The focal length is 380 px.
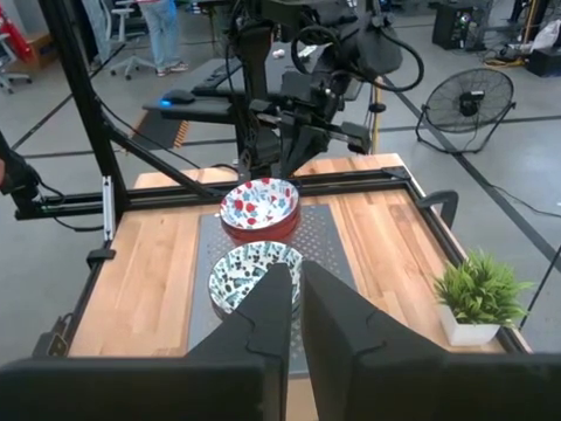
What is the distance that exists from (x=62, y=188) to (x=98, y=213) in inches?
77.77

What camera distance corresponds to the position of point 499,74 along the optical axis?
2.598m

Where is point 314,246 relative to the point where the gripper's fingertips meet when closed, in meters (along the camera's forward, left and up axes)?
(0.508, -0.050, -0.038)

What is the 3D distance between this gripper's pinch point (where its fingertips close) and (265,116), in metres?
0.497

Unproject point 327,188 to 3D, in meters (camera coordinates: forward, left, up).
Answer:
(0.977, -0.119, 0.055)

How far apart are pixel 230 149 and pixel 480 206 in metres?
1.779

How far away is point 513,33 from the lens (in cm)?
446.2

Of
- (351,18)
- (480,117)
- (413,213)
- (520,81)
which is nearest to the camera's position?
(351,18)

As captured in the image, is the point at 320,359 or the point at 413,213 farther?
the point at 413,213

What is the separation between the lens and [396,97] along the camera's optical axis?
3724 millimetres

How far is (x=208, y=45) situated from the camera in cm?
460.9

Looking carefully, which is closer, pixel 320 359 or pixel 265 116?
pixel 320 359

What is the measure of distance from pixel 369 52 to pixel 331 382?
47.9 centimetres

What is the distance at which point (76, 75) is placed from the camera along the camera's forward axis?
734 mm

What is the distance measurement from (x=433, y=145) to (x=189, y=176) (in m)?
2.356

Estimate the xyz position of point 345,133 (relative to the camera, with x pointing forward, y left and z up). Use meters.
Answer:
(0.524, -0.088, 0.104)

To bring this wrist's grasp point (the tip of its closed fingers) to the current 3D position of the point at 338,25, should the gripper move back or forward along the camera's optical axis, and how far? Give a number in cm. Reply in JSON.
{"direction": "forward", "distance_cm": 42.8}

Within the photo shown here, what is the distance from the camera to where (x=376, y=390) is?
0.054 meters

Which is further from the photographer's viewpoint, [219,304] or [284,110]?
[284,110]

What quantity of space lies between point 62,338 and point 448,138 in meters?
2.994

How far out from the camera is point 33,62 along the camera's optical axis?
14.920 feet

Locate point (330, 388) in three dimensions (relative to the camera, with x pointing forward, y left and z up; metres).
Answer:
(0.075, -0.010, -0.035)

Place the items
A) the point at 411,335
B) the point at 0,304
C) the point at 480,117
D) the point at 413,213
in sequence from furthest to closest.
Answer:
the point at 480,117 → the point at 0,304 → the point at 413,213 → the point at 411,335

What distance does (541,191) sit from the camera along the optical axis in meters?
2.403

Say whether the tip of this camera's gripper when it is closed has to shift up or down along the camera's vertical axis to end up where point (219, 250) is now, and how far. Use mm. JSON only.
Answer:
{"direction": "down", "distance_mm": 46}

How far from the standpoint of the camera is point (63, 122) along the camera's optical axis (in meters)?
3.538

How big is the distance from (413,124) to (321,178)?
2.515m
